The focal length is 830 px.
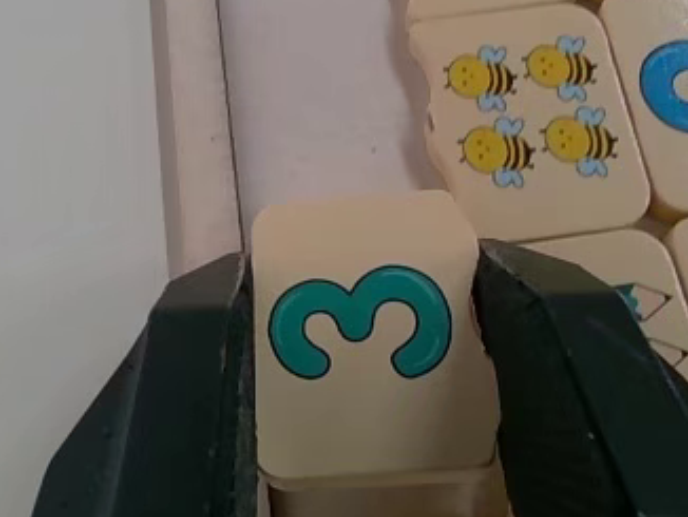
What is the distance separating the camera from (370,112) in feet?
0.401

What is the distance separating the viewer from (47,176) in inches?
4.81

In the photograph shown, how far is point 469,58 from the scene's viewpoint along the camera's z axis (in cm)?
12.2

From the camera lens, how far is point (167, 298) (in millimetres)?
87

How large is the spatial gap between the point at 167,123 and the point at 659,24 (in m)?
0.075

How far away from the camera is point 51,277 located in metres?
0.117

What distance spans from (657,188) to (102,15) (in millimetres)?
89

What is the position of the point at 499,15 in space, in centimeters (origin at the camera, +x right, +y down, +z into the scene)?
(2.3, -3.7, 12.4)

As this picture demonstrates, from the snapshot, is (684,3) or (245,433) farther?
(684,3)

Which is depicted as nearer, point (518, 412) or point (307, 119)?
point (518, 412)

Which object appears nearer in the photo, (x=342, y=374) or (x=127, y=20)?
(x=342, y=374)

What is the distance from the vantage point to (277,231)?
0.329 ft

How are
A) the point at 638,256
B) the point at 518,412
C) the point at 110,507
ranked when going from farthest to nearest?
the point at 638,256 > the point at 518,412 > the point at 110,507

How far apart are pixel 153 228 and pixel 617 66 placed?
0.234ft

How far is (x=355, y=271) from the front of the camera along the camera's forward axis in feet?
0.319

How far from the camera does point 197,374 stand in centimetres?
7.3

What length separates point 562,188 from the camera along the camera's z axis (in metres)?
0.115

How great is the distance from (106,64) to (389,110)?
1.80 inches

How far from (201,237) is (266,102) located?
0.023 meters

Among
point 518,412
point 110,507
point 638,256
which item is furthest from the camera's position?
point 638,256

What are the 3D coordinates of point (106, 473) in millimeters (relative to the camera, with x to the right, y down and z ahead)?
(-18, 17, 65)

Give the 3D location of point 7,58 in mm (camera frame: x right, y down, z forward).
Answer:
(-55, -32, 129)
